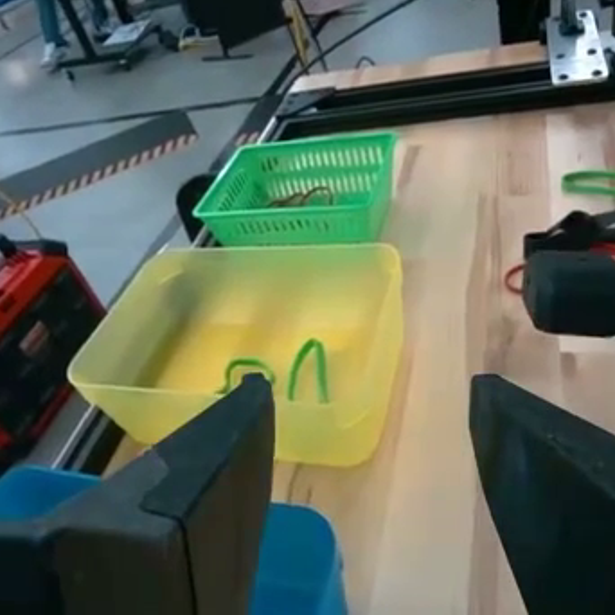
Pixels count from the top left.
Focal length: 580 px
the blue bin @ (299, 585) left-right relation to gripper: left
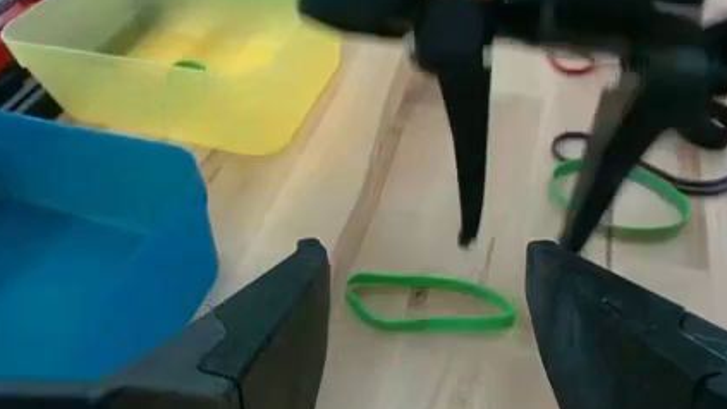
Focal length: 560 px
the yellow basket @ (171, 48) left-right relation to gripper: left
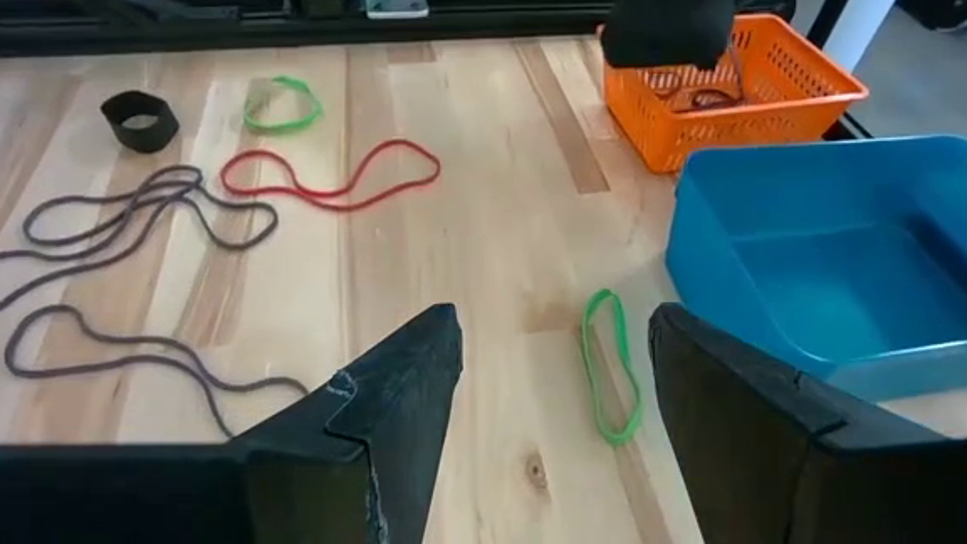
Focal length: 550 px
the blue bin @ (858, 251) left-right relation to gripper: right
